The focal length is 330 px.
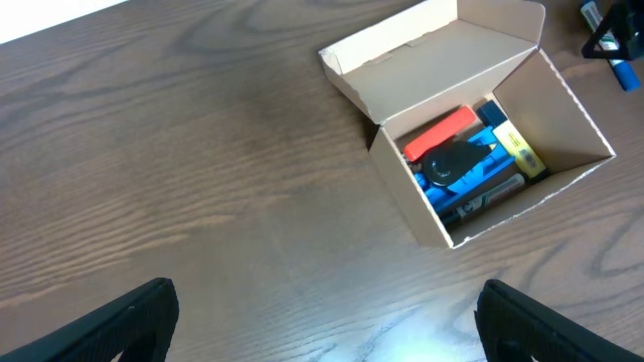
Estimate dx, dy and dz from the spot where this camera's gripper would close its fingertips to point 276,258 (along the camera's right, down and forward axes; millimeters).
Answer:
(-57, 61, 301)

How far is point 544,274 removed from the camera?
15.35 inches

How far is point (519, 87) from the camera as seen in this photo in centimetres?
38.3

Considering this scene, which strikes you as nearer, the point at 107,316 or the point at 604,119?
the point at 107,316

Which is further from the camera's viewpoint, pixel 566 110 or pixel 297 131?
pixel 297 131

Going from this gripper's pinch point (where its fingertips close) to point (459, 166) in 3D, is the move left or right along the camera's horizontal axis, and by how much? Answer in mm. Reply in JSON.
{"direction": "right", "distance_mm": 153}

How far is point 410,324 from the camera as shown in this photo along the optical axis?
381 mm

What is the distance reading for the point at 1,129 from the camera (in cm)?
43.1

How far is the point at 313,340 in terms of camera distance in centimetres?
37.9

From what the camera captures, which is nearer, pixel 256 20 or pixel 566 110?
pixel 566 110

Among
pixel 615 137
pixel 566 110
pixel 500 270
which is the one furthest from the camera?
pixel 615 137

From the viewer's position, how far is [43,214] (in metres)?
0.41

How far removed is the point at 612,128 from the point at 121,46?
2.203 feet

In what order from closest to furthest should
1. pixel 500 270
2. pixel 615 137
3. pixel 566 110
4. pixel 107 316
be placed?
pixel 107 316 < pixel 566 110 < pixel 500 270 < pixel 615 137

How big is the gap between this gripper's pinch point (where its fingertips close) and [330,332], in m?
0.32

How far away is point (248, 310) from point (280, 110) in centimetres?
25.3

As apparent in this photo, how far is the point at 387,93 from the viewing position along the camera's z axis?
1.157ft

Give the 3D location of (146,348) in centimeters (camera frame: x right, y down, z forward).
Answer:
(-4.5, 4.3, 8.3)

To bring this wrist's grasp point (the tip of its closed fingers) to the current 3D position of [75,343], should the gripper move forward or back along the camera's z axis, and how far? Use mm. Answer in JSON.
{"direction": "back", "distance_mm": 36}

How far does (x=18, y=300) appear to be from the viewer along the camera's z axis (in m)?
0.39

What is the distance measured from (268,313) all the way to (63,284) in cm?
25.3

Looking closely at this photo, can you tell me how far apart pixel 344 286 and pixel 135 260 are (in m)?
0.26

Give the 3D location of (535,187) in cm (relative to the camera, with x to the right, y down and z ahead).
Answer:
(24.5, 0.7, 37.5)

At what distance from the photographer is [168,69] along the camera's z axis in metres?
0.44

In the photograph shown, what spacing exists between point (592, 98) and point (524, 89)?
0.14 metres

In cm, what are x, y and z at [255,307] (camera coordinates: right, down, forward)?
(-8.2, 14.9, 38.7)
